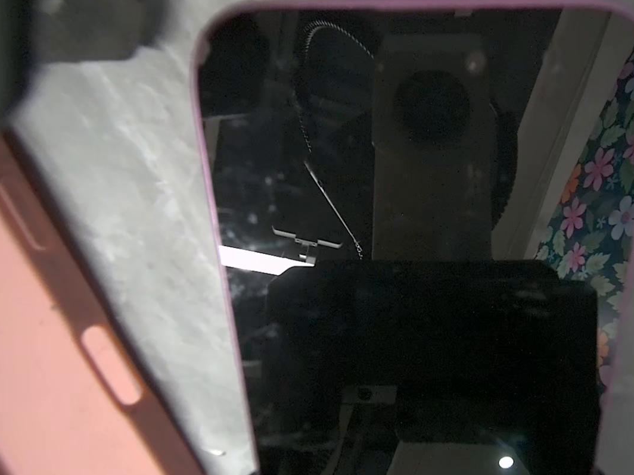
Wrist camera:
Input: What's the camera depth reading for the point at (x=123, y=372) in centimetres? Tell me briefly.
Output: 12.2 cm, roughly.
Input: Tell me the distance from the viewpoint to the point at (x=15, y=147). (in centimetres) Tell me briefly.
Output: Around 12.6 cm.
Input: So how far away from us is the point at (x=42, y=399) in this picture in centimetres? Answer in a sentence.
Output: Its depth is about 14.4 cm.
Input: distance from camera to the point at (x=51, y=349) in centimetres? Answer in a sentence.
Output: The point at (x=51, y=349) sits about 13.8 cm away.
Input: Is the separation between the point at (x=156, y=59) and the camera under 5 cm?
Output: Nope
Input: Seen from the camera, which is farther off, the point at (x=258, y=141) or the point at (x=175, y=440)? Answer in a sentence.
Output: The point at (x=175, y=440) is further.
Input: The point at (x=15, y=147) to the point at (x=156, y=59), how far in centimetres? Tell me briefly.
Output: Roughly 4.8 cm.
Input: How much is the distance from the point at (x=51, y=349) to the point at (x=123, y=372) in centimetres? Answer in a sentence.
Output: That's roughly 3.0 cm.
